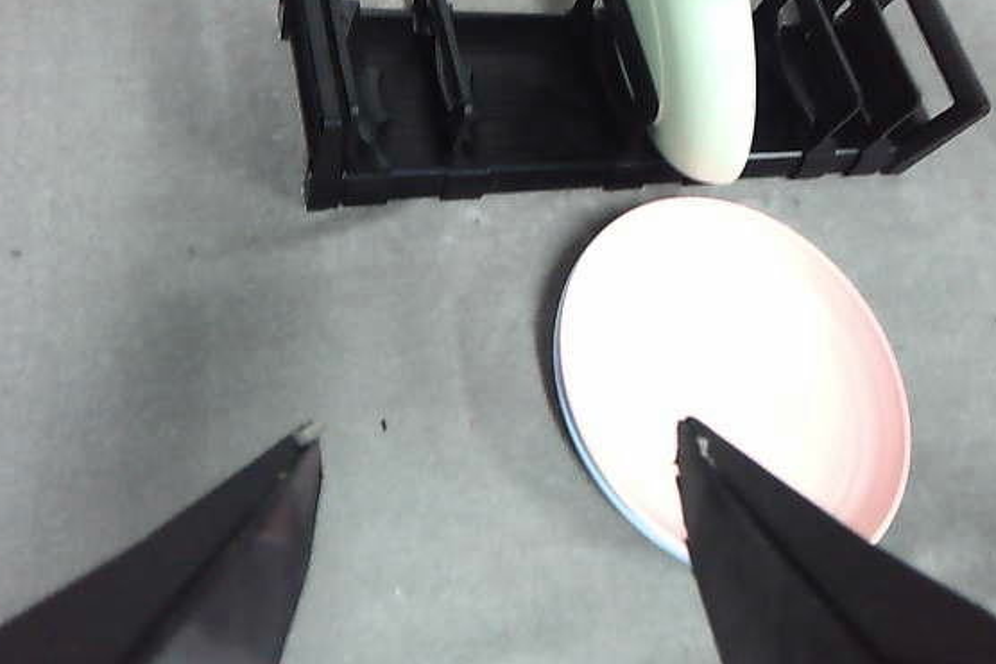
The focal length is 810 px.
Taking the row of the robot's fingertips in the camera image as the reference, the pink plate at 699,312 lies above it.
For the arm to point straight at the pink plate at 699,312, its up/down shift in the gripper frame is 12 cm down.
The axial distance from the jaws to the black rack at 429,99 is 35 cm.
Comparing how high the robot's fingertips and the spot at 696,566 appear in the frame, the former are higher.
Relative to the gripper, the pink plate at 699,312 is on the right.
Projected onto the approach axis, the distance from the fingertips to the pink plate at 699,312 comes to 31 cm.
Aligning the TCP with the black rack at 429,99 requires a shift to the left.
